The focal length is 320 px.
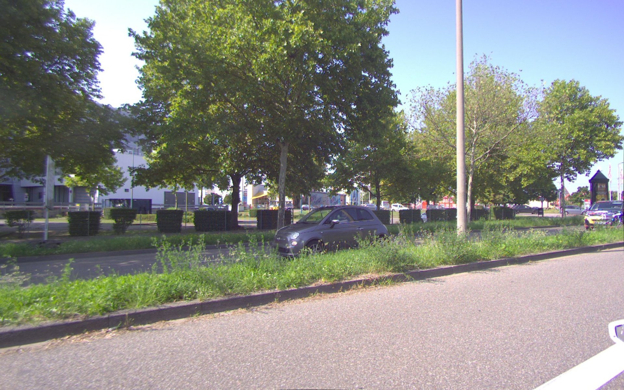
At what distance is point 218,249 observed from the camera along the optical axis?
10.9 meters

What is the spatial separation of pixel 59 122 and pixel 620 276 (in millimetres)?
28110

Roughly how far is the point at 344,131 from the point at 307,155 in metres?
6.63

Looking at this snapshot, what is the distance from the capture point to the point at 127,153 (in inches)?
2392

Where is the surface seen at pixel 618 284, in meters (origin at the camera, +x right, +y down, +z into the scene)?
(5.46, 1.51, 5.74)

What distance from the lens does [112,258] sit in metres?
9.31

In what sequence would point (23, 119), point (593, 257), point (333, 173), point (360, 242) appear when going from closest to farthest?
point (360, 242), point (593, 257), point (23, 119), point (333, 173)

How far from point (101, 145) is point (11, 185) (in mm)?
61983

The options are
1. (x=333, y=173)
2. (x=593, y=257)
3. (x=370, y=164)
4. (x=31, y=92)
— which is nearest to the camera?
(x=593, y=257)

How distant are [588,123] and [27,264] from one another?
1502 inches

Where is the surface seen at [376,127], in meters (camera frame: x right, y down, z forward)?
(2.86, -3.06, 14.70)

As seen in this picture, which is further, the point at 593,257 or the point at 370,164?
the point at 370,164

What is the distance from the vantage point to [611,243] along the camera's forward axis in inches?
438

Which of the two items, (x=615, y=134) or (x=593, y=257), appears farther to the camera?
(x=615, y=134)

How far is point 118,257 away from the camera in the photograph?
9.32 meters

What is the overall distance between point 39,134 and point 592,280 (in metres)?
26.3

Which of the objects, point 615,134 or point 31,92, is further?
point 615,134

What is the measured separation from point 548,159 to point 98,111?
4003 centimetres

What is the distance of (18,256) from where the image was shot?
30.0 ft

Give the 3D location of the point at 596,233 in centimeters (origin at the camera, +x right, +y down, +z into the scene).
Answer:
(998, 123, 1131)

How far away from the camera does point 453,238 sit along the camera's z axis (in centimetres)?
687

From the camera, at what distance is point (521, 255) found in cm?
805

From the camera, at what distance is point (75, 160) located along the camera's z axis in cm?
1737
